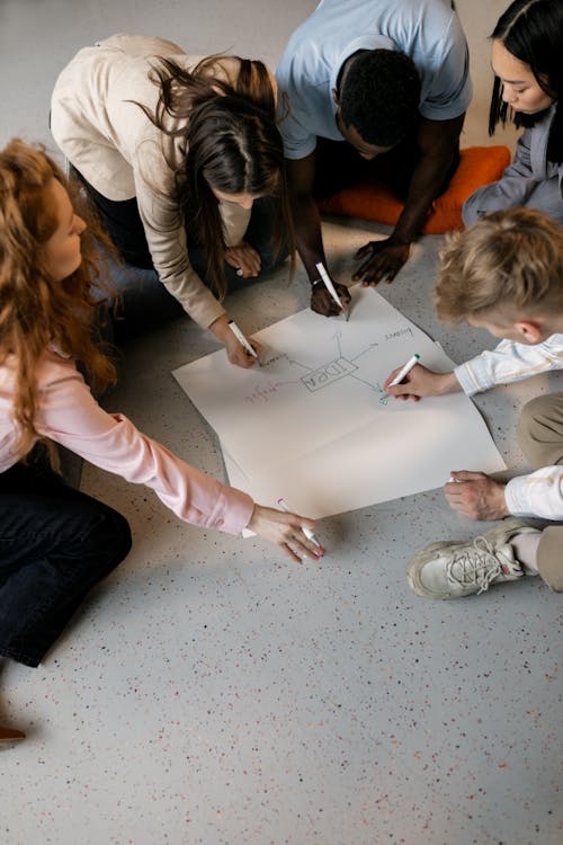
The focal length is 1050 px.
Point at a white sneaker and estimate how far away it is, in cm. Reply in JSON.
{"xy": [467, 563], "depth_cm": 207.9}
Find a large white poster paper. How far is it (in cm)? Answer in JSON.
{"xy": [336, 414], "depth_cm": 232.6}
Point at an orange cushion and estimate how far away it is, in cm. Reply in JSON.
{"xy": [440, 210], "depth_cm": 263.6}
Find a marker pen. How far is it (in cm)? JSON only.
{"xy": [331, 287], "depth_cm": 244.4}
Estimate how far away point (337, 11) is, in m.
2.22
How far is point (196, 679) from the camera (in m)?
2.09
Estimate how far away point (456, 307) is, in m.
1.98
